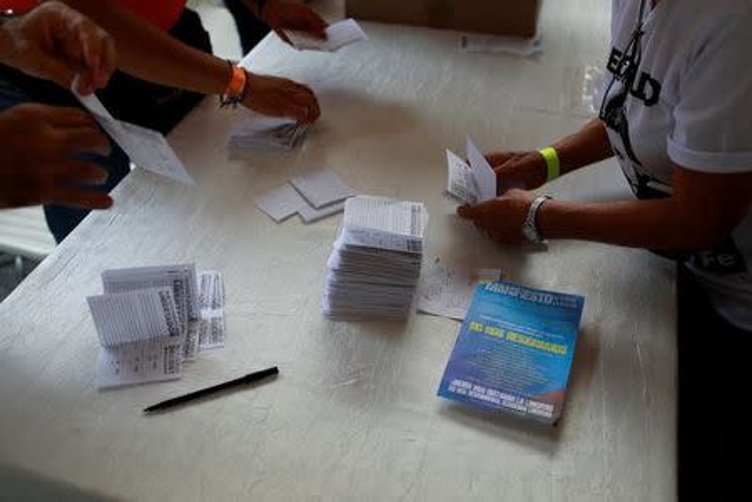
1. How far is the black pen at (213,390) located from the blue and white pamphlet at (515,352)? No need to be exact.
0.3 m.
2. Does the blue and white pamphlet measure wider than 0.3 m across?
Nope.
